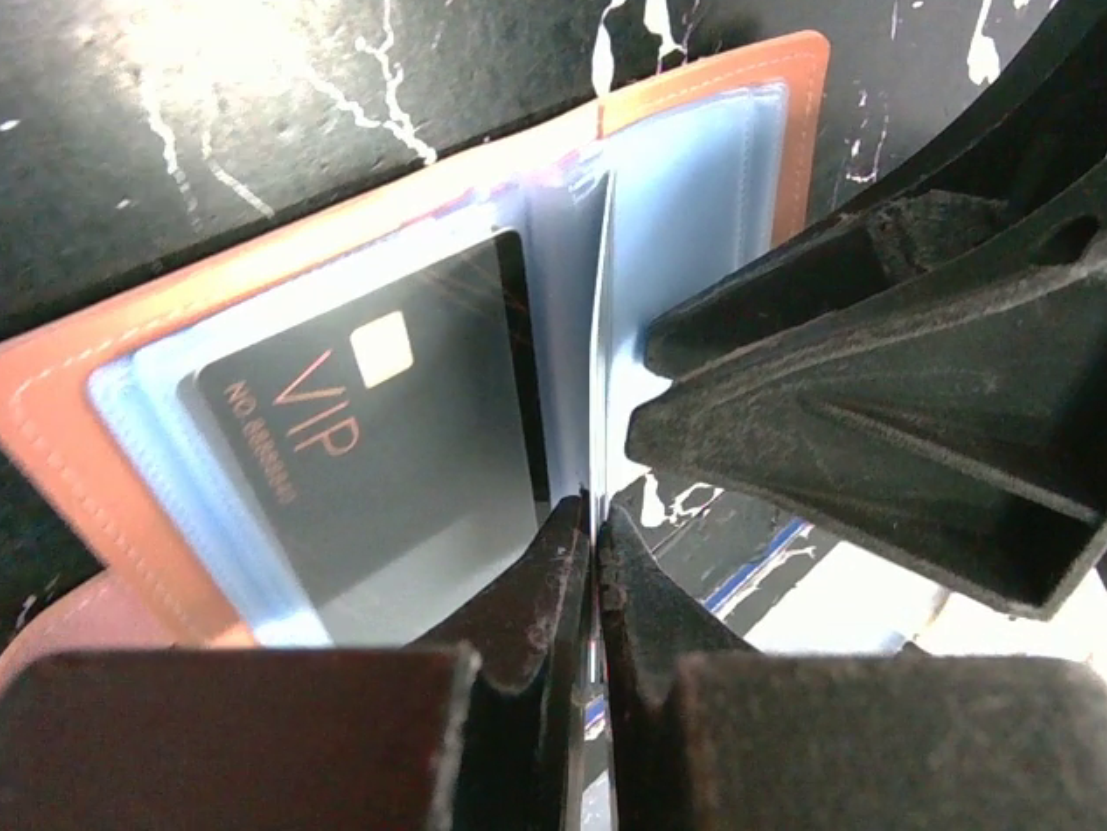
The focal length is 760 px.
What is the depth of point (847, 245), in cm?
15.1
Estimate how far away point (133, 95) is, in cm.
8.8
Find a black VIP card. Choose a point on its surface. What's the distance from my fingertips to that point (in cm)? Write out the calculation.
Where the fingertips would meet: pixel (591, 508), depth ≈ 14.9 cm
Black VIP card: pixel (378, 403), depth ≈ 12.5 cm
Ahead = object depth − fingertip depth = 12.5 − 14.9 = -2.4 cm
Right of the fingertips ≈ -3.5 cm
Down from the fingertips ≈ -2.0 cm
Total distance = √(ahead² + right² + down²) = √((-2.4)² + (-3.5)² + (-2.0)²) = 4.7 cm
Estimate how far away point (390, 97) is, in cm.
10.9
